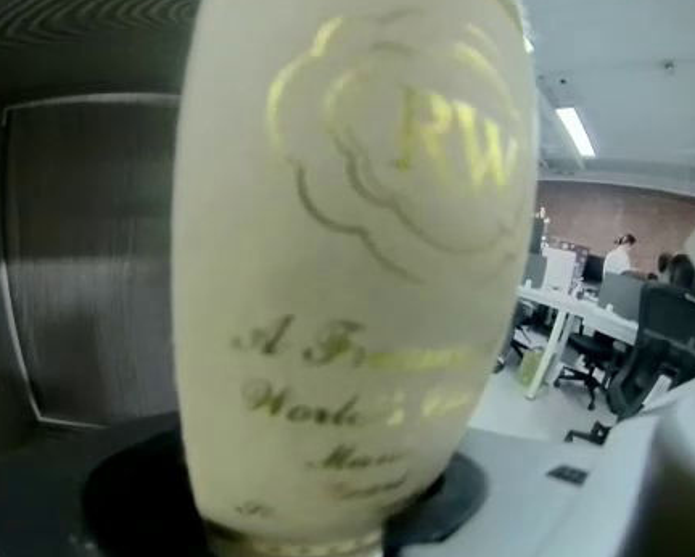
**Question:** If I'm looking through this camera, how far away is the spot at pixel (147, 155)? (Unit: centimetres)
**Answer:** 11.2 centimetres

**Question:** Measure how far the spot at pixel (147, 155) and the spot at pixel (152, 129) are from each other. (Unit: centimetres)
**Answer:** 1.8 centimetres

**Question:** Please report the distance between the lens and the spot at pixel (137, 189). (Unit: centimetres)
**Answer:** 11.3 centimetres

**Question:** I want to know how far the spot at pixel (119, 222) is from the camera. (Unit: centimetres)
**Answer:** 11.1 centimetres

**Question:** What's the range from the camera to the spot at pixel (161, 190)? (Unit: centimetres)
**Answer:** 12.3 centimetres

**Question:** Please tell me the depth of the spot at pixel (111, 136) as seen from the camera. (Unit: centimetres)
**Answer:** 9.6 centimetres

